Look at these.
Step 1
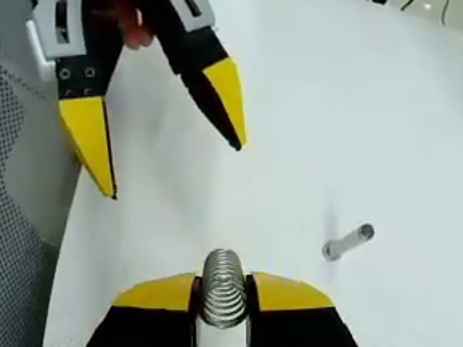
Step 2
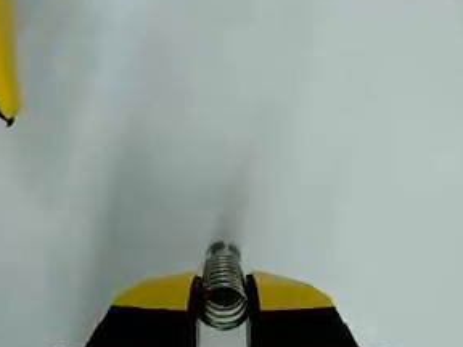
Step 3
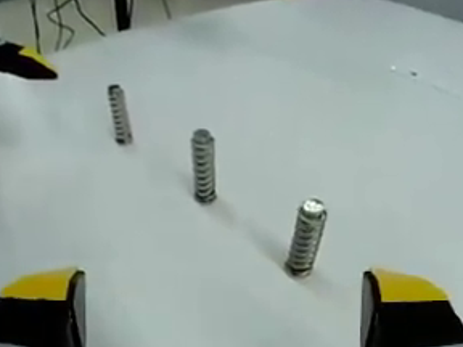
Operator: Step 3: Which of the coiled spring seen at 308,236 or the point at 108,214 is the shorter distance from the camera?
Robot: Out of the coiled spring seen at 308,236 and the point at 108,214, closest to the camera is the coiled spring seen at 308,236.
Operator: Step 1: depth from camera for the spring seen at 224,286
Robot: The depth at the spring seen at 224,286 is 117 millimetres.
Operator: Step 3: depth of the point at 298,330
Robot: The depth of the point at 298,330 is 174 millimetres.
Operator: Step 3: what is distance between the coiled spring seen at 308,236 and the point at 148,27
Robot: The distance separating the coiled spring seen at 308,236 and the point at 148,27 is roughly 609 millimetres.
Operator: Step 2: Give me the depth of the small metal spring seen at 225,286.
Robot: From the lens, the small metal spring seen at 225,286 is about 113 millimetres away.
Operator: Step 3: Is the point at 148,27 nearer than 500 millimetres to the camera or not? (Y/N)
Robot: N
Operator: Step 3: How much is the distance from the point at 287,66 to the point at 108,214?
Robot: The point at 287,66 and the point at 108,214 sit about 335 millimetres from each other.
